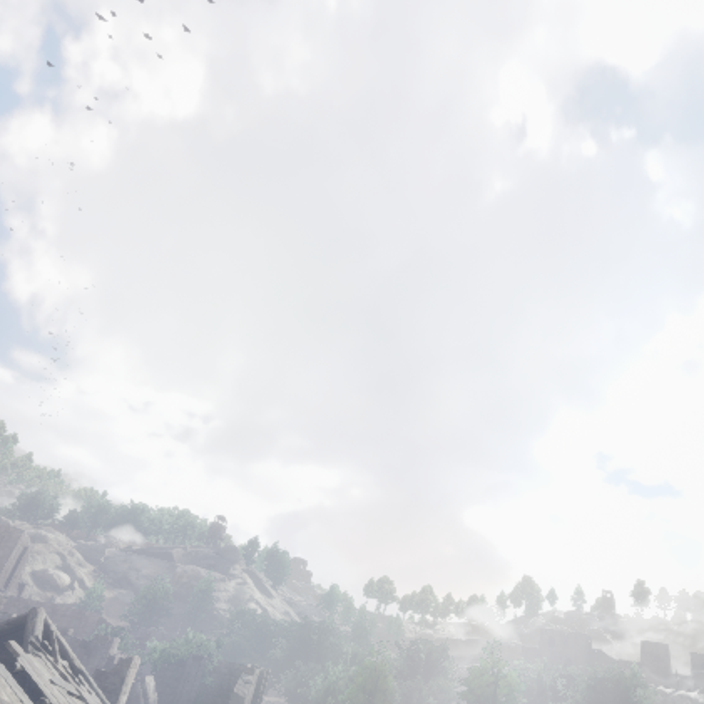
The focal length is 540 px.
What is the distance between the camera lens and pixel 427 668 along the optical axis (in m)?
59.0

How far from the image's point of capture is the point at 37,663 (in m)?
13.3

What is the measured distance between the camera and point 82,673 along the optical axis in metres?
15.7

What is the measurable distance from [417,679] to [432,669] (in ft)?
21.1

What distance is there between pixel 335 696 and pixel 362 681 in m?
22.5

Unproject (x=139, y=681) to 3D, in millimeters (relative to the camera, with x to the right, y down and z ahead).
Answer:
(-13349, 21313, 33734)

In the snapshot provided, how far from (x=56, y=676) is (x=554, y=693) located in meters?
57.6

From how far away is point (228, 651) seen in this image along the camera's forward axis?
7021 cm

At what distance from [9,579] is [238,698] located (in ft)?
139

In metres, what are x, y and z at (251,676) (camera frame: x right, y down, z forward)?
(-5.65, 19.07, 30.16)

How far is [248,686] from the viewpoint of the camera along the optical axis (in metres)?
29.1

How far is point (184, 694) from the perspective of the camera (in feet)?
122

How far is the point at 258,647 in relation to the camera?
2846 inches

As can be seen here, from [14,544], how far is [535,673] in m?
56.2

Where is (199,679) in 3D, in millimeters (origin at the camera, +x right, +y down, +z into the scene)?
(-10855, 24176, 38127)

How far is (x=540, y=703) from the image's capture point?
5134 centimetres

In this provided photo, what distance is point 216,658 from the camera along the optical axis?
41.9 metres
